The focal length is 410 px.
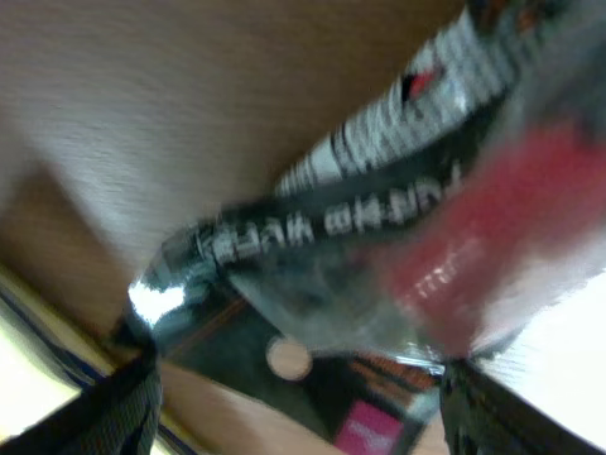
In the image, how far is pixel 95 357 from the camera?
132mm

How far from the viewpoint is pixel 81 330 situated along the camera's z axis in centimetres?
13.8

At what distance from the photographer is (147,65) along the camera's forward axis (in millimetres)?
86

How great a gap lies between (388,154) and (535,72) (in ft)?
0.088

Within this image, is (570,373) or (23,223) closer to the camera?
(570,373)

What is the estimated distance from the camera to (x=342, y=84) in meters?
0.077

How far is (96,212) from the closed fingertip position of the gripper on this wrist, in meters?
0.070

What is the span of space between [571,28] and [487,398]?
0.062 meters

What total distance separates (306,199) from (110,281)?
74 millimetres

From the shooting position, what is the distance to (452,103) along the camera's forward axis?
0.071 m

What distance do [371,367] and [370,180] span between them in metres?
0.054

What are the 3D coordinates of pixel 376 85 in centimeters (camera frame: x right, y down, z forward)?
(1.4, -2.6, 7.5)

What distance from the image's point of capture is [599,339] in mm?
89

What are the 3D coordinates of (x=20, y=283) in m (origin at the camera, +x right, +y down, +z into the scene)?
(-0.091, 0.018, 0.130)

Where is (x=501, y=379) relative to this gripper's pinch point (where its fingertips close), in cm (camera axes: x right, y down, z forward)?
(5.1, 0.3, 0.7)

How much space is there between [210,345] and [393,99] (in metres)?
0.082

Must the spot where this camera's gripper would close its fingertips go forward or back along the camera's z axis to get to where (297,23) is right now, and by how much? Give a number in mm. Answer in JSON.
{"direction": "back", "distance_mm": 22}

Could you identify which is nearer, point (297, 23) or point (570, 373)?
point (297, 23)

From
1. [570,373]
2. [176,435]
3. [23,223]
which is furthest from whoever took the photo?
[176,435]

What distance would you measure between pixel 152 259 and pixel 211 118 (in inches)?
1.84

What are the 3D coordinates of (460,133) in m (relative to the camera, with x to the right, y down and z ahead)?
(0.028, -0.017, 0.072)

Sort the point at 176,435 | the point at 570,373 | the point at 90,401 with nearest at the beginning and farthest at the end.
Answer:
the point at 90,401 < the point at 570,373 < the point at 176,435

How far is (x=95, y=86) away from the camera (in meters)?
0.092

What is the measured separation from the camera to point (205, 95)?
85mm

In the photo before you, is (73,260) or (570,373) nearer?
(570,373)

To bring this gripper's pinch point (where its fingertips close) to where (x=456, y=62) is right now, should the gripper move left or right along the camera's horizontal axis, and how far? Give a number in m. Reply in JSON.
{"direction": "right", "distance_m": 0.027}

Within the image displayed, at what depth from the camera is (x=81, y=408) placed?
0.218ft
